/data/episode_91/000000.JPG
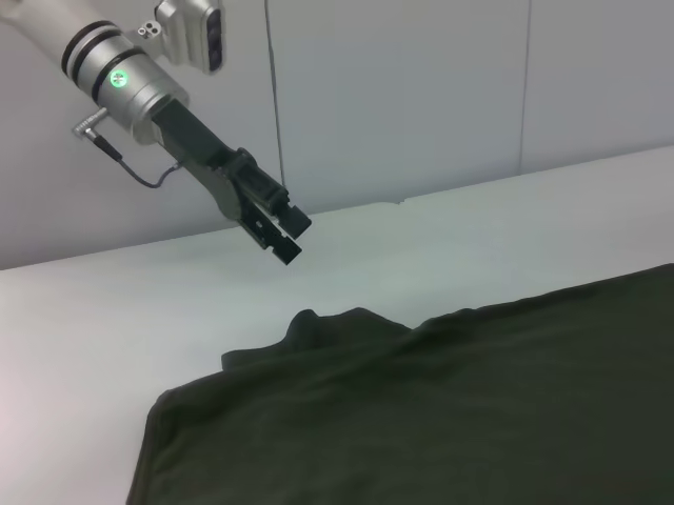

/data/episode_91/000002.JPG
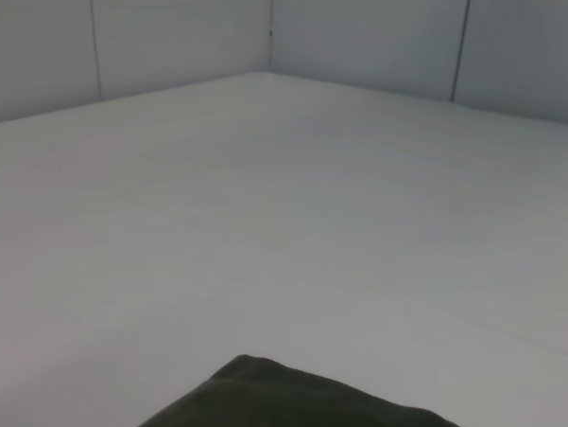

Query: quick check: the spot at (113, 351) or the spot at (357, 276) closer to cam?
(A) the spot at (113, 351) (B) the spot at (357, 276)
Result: (A) the spot at (113, 351)
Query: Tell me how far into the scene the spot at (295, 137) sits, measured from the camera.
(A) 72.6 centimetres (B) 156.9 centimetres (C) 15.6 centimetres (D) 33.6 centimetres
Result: (A) 72.6 centimetres
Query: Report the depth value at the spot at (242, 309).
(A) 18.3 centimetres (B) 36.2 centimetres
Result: (B) 36.2 centimetres
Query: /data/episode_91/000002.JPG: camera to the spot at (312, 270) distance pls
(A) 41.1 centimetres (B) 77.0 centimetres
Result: (A) 41.1 centimetres
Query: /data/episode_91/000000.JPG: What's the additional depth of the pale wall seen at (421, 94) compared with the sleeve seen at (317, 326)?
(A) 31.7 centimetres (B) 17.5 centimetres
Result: (A) 31.7 centimetres
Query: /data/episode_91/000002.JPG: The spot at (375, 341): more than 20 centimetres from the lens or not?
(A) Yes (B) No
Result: (A) Yes
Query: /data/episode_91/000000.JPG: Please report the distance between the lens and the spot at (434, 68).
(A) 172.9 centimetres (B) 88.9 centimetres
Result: (B) 88.9 centimetres
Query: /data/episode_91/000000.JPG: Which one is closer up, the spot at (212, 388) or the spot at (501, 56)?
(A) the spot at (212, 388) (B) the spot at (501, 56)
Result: (A) the spot at (212, 388)
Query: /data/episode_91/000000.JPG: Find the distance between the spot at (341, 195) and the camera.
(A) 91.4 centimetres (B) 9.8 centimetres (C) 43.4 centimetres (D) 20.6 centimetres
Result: (A) 91.4 centimetres
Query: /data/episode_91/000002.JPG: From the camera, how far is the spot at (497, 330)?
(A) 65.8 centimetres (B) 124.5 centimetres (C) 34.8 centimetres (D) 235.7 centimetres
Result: (C) 34.8 centimetres
